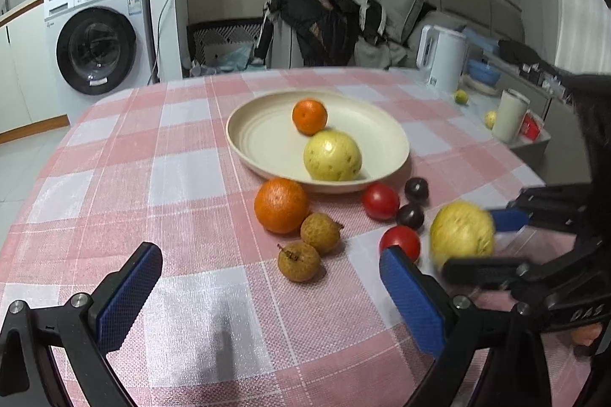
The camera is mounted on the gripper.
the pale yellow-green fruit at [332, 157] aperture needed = 4.8 centimetres.
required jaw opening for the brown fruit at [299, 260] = 2.7 centimetres.
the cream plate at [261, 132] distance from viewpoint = 30.6 centimetres.
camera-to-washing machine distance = 94.8 centimetres.
